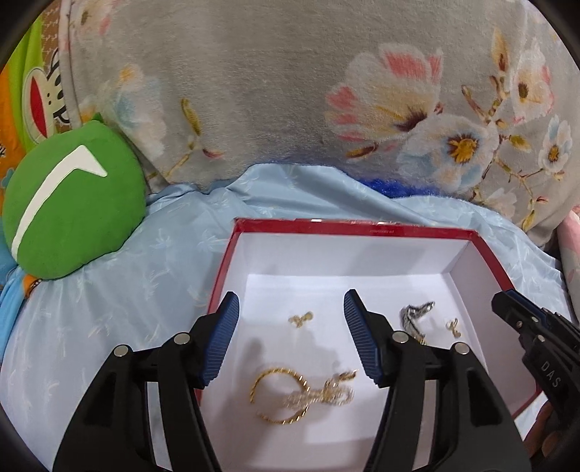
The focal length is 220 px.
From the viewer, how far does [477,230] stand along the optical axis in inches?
12.18

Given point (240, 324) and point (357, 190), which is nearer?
point (240, 324)

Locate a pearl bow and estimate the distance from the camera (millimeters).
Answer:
(301,394), 169 millimeters

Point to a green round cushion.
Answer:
[69,203]

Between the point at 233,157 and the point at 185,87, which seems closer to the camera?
the point at 185,87

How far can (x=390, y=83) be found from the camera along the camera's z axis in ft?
0.787

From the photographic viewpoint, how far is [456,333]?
0.211 m

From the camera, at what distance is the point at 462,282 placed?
10.14 inches

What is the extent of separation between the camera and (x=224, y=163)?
1.221 ft

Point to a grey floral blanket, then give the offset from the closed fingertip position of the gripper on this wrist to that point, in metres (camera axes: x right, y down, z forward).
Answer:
(290, 91), offset (0.001, -0.243, 0.144)

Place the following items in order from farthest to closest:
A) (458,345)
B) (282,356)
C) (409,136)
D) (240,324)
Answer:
(409,136) → (240,324) → (282,356) → (458,345)

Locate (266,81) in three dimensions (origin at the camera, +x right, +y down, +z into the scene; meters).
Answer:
(-0.034, -0.220, 0.264)

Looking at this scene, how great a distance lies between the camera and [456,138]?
11.03 inches

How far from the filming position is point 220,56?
0.228 m

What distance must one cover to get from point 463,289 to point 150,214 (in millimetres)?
567

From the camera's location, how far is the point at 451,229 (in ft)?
0.772

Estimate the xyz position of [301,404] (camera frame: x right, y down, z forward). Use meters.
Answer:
(0.011, 0.156, 0.164)

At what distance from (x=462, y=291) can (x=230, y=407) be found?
13.28 inches

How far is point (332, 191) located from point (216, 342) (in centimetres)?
28.6

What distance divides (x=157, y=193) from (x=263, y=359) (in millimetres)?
388

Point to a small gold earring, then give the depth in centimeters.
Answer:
(301, 320), 23.7 centimeters
